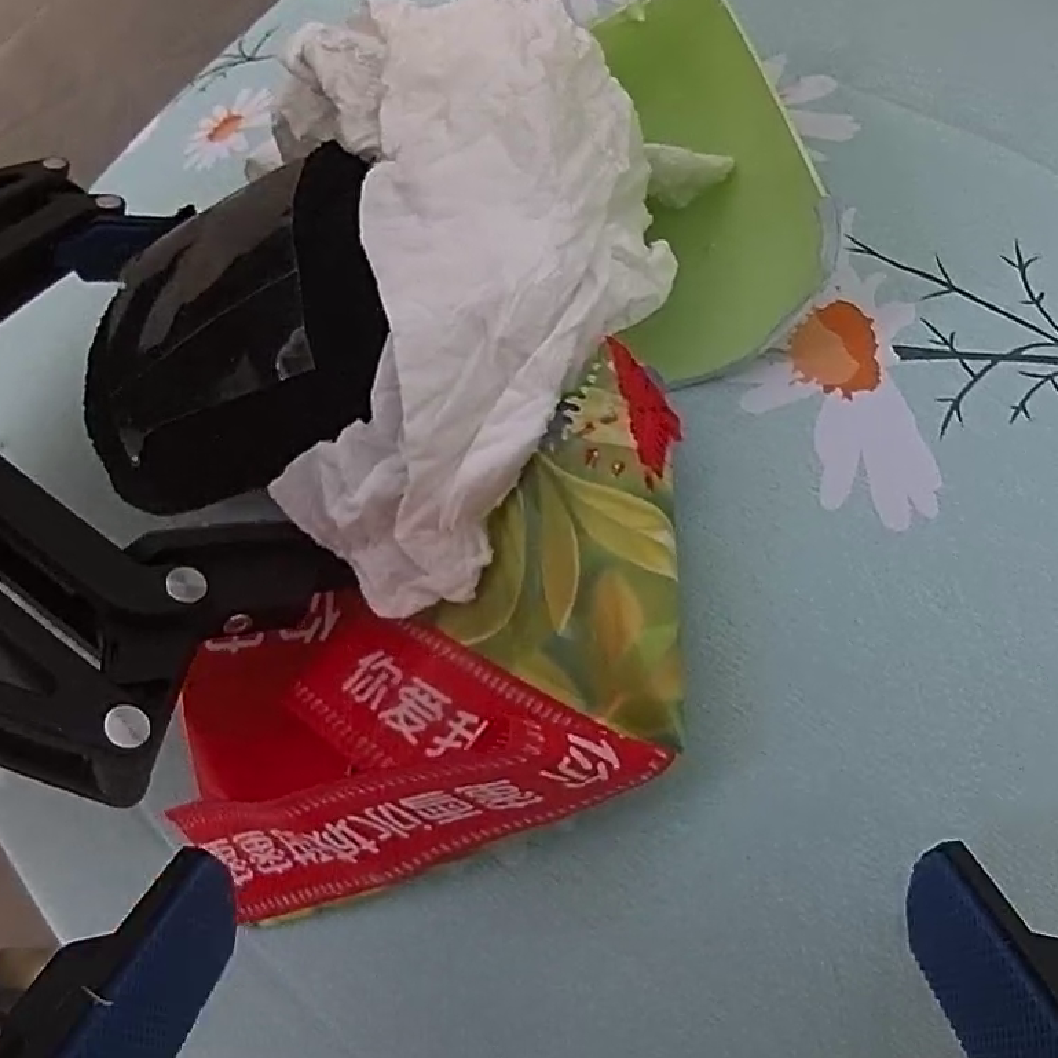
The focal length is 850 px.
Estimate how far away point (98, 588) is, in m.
0.118
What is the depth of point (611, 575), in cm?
13.1
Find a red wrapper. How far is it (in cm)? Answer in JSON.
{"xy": [424, 765], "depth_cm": 13.5}
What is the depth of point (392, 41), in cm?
12.5
